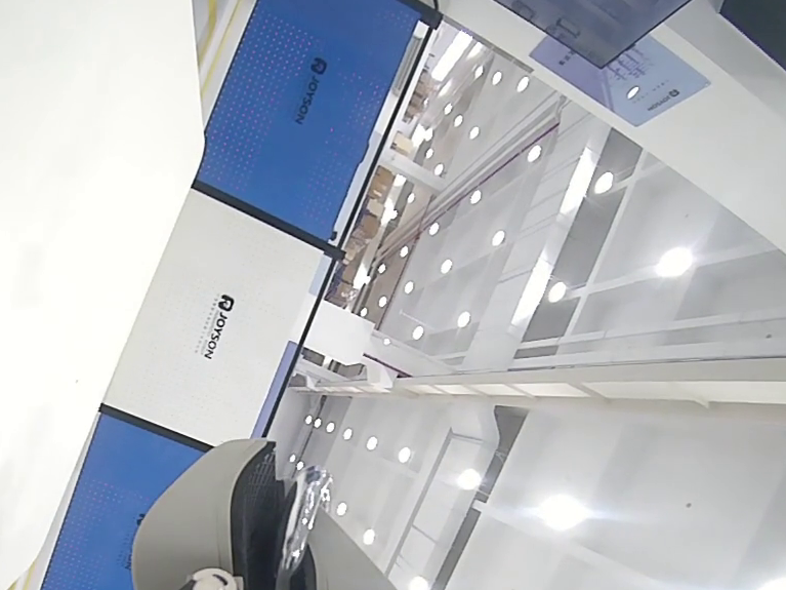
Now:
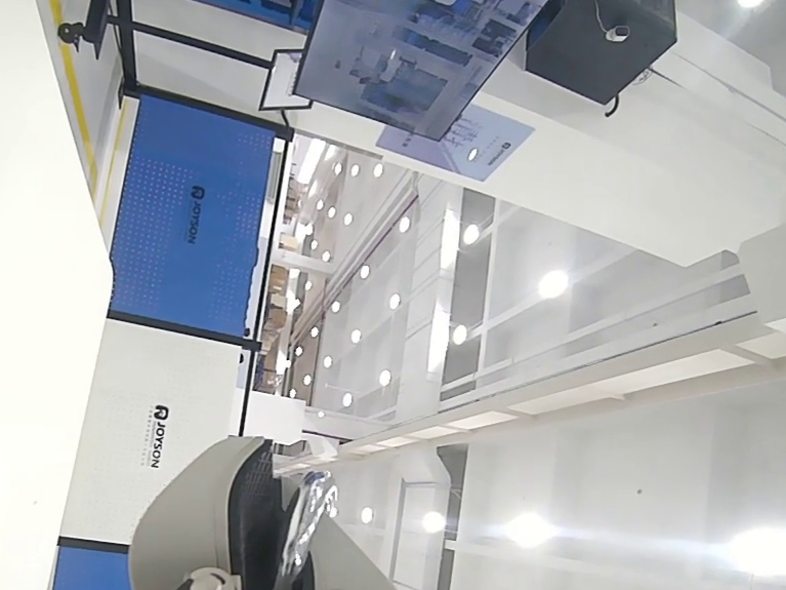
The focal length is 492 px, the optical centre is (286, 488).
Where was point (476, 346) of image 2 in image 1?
[570, 308]
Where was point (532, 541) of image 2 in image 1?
[562, 524]
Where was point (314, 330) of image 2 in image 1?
[403, 250]
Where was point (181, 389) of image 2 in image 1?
[252, 283]
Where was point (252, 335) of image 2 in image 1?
[338, 240]
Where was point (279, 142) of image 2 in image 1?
[422, 26]
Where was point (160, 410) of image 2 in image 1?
[225, 300]
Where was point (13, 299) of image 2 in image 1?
[87, 158]
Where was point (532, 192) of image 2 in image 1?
[686, 154]
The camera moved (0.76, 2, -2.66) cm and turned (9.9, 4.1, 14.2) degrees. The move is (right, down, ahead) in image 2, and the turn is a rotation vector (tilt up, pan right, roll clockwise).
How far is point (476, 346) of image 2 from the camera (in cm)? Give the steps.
Match in image 1: (570, 308)
Lens distortion: small
Corrected for the turn = (570, 308) rotated by (-9.9, -4.1, -14.2) degrees = (474, 350)
Parallax in y = 350 - 346 = 4 px, too small to triangulate
Estimated depth ≈ 851.9 cm
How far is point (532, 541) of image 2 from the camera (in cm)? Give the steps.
Match in image 1: (562, 524)
Lens distortion: small
Corrected for the turn = (562, 524) rotated by (-9.9, -4.1, -14.2) degrees = (532, 543)
Parallax in y = 543 - 541 = 2 px, too small to triangulate
Estimated depth ≈ 787.2 cm
